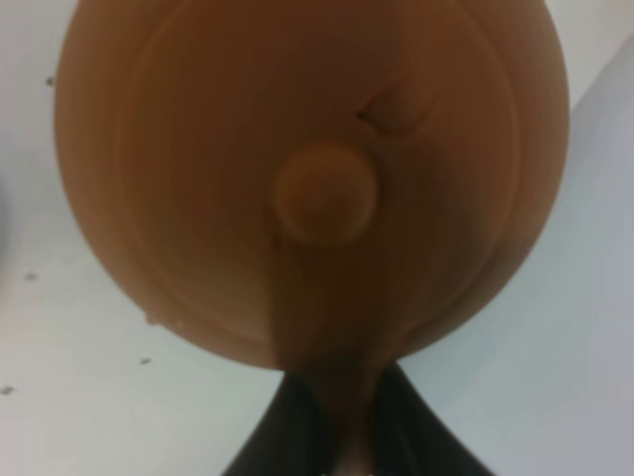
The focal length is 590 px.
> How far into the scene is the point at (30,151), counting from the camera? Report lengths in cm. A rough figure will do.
18 centimeters
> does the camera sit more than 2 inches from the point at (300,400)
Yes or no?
yes
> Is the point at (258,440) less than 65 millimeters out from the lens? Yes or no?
no
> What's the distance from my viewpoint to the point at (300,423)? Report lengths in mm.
94 millimeters
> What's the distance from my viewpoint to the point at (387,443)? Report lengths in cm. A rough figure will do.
9 centimeters
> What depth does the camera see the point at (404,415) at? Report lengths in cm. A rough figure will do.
9 centimeters
